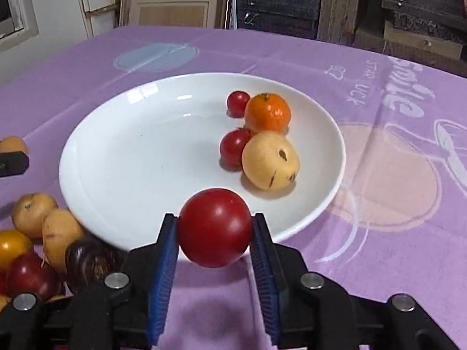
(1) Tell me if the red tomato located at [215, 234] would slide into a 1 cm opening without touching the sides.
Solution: No.
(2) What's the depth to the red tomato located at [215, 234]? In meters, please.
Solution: I'd say 0.109 m.
